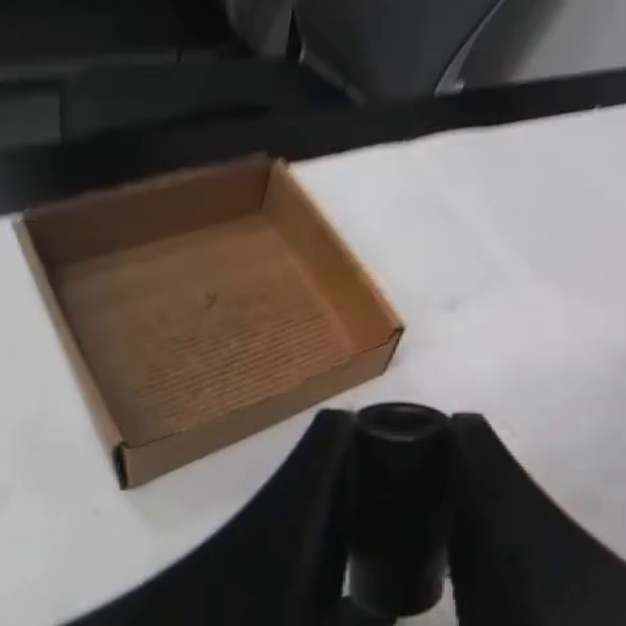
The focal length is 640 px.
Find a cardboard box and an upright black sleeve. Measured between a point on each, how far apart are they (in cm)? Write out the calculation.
Cardboard box: at (256, 417), depth ≈ 32.8 cm
Upright black sleeve: at (395, 515), depth ≈ 10.7 cm
Gap across the image ≈ 7.6 cm
Depth gap = 32.8 - 10.7 = 22.1 cm
Distance = sqrt(gap across the image^2 + depth gap^2) = sqrt(7.6^2 + 22.1^2) = 23.4 cm
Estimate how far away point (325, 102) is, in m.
1.122
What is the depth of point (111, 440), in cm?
28.5
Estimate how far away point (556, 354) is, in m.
0.419
